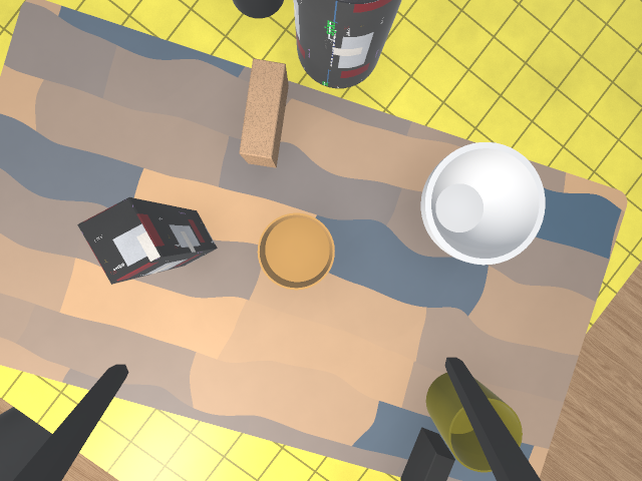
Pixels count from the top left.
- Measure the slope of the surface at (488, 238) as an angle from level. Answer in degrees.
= 55
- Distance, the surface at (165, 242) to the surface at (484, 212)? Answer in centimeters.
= 25.9
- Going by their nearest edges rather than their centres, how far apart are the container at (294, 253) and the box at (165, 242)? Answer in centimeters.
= 4.1
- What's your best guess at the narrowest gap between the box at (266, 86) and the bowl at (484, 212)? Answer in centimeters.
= 12.2
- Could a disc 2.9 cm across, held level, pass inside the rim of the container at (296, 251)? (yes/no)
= yes
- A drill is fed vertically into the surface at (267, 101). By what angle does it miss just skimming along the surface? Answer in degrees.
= 90
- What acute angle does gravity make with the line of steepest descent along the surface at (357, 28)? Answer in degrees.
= 0
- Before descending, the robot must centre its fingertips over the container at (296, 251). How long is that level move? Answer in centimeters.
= 2.8
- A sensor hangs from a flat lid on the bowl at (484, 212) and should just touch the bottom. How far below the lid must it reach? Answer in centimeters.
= 4.1
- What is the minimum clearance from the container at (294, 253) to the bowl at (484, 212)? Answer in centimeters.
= 7.3
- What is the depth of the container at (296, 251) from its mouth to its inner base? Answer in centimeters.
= 2.5
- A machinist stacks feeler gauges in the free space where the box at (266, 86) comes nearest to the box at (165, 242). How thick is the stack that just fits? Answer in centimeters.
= 6.2
